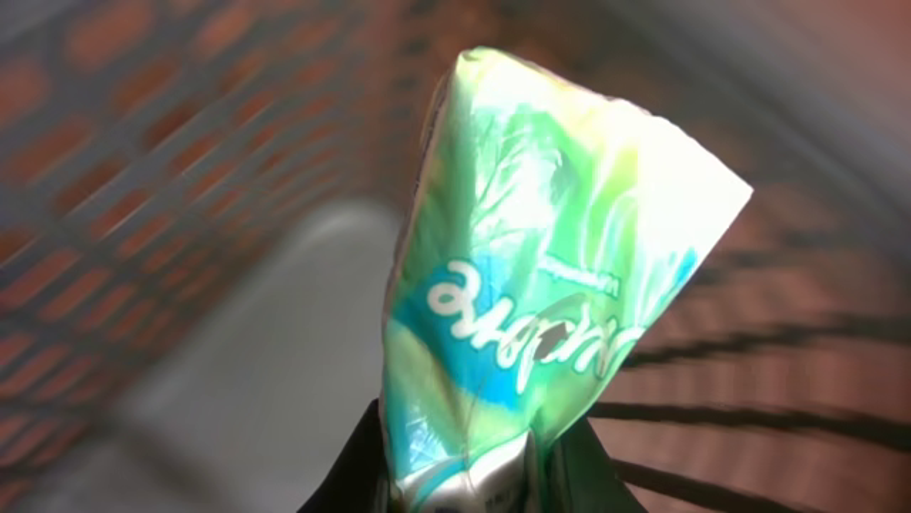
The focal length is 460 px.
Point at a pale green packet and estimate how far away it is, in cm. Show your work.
Location: (577, 204)
Edges: (389, 462), (621, 100)
Apparent span = √((621 − 389)² + (462 − 100)²) = 430 px
Actual span ≈ 6.2 cm
Distance from the camera = focal length × actual span ÷ apparent span = 460 × 6.2 ÷ 430 = 6.6 cm
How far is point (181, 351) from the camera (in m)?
0.289
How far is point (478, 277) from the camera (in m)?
0.065
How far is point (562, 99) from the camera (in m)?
0.064
